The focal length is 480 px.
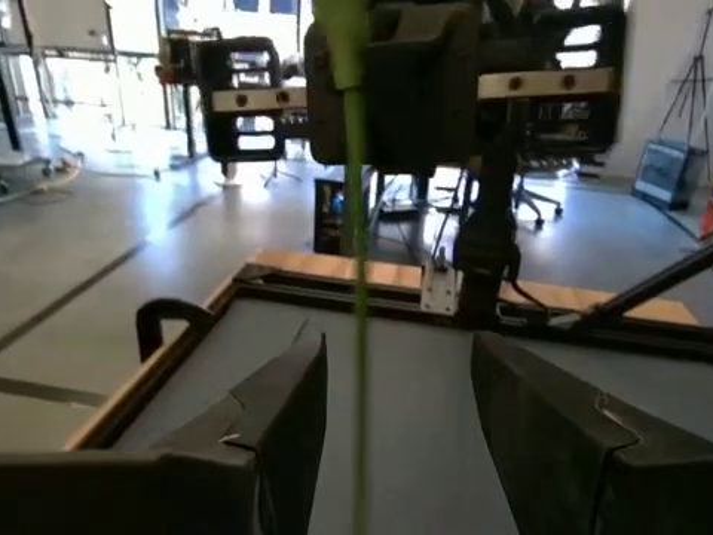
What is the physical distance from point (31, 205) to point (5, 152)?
2.730 feet

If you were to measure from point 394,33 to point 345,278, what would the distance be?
2.066 ft

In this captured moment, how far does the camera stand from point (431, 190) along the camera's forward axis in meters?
3.654

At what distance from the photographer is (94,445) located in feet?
1.495

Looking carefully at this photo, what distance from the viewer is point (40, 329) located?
2076 mm

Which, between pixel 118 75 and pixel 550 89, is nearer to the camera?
pixel 550 89

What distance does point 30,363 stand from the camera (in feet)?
6.109

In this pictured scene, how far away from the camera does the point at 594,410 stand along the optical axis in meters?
0.068

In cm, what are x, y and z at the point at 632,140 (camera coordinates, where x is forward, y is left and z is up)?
(475.9, -273.4, 126.1)

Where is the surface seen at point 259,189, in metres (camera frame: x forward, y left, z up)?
(4.133, 0.834, 0.668)

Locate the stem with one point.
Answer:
(358, 297)

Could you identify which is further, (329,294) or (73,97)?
(73,97)

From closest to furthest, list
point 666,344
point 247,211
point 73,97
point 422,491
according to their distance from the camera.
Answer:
point 422,491
point 666,344
point 247,211
point 73,97

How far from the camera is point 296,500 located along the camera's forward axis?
76 millimetres

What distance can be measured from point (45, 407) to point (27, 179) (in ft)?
9.242

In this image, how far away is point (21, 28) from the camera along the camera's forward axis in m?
3.632

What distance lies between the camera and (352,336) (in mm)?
677

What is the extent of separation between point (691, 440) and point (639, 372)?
677mm
